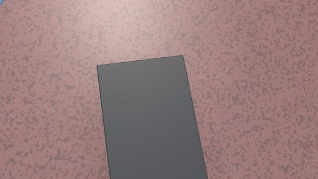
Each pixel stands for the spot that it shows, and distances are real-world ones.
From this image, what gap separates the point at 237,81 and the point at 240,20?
0.072 meters

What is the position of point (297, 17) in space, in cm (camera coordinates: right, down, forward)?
(15.8, -8.3, 34.0)

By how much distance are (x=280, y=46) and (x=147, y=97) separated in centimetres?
18.2

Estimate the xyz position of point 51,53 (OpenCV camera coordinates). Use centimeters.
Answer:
(-10.7, -3.5, 30.6)

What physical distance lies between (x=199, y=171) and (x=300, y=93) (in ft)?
0.547

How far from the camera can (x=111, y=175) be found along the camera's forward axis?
8.11 inches

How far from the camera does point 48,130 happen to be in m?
0.283

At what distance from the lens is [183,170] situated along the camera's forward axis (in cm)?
21.0

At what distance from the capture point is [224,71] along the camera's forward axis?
313 millimetres

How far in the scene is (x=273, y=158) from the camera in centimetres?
28.8

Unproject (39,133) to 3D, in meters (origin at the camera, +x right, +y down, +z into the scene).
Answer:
(-0.109, 0.041, 0.281)

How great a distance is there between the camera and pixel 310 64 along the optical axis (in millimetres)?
323

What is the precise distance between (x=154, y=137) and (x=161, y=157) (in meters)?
0.014

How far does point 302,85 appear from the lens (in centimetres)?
31.4

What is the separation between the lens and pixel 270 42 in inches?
12.90

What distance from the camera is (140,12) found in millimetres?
327
